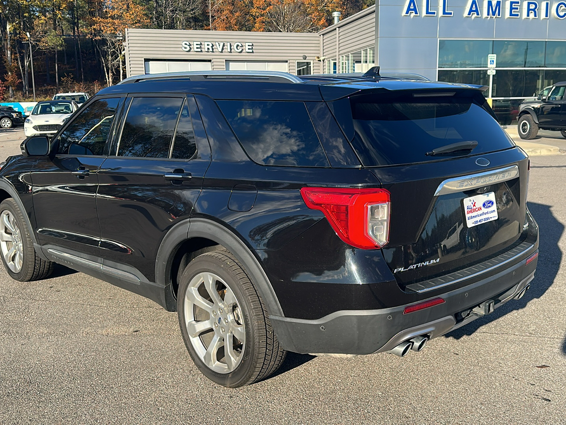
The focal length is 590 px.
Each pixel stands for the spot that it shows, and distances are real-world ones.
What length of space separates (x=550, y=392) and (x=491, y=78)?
73.4ft

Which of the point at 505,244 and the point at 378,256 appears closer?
the point at 378,256

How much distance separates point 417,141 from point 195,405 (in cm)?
188

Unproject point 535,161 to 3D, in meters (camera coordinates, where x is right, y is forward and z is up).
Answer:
(6.27, 14.28, 1.26)

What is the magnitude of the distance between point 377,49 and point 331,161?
23.9 m

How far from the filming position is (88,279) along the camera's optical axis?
5.54 m

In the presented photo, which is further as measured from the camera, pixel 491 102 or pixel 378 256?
pixel 491 102

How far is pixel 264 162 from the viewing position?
3141 millimetres

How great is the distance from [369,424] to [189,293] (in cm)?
130

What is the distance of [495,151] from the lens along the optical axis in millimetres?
3462

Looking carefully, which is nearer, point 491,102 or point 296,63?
point 491,102

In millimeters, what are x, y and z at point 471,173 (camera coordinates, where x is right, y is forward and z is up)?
(1028, 3152, 215)

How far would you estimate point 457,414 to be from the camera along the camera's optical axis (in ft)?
10.1

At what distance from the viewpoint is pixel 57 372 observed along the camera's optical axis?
367 cm

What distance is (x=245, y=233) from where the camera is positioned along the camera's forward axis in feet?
10.1

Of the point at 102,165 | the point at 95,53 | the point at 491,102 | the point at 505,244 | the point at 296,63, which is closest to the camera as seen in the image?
the point at 505,244

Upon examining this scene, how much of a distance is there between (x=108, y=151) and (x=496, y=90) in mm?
25054

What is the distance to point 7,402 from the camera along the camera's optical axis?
10.9 ft

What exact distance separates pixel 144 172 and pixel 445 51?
959 inches

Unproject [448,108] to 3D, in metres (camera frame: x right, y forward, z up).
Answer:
(1.00, 3.49, 0.62)

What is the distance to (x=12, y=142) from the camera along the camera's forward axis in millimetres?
24974

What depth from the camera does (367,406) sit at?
3187mm

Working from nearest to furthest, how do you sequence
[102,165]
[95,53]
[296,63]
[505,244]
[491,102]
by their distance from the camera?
[505,244] → [102,165] → [491,102] → [296,63] → [95,53]
